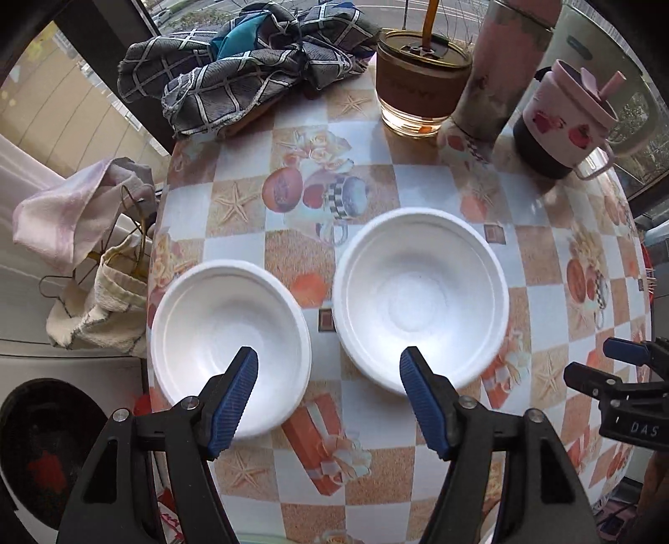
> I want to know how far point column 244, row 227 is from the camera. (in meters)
0.232
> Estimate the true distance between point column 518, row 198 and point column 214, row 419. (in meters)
0.321
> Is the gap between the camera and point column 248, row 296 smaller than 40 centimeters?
Yes
